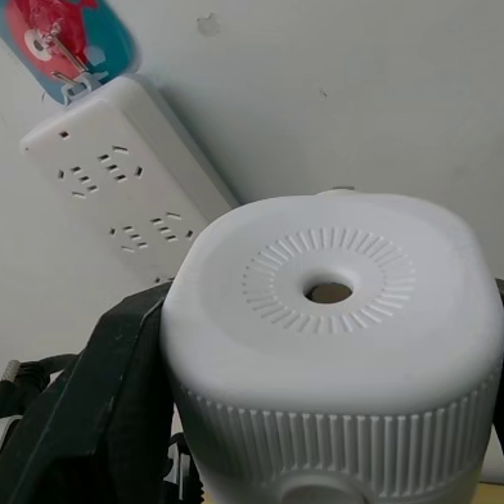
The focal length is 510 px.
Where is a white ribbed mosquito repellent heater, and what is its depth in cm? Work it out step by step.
Location: (334, 331)
Endpoints: (168, 362), (499, 377)
Apparent span = √((499 − 168)² + (377 − 362)²) = 331 px
Physical span ≈ 4.9 cm
Distance from the camera = focal length × physical span ÷ apparent span = 510 × 4.9 ÷ 331 = 7.5 cm
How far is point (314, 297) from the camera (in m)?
0.094
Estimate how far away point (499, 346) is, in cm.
7.2
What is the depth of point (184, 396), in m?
0.077
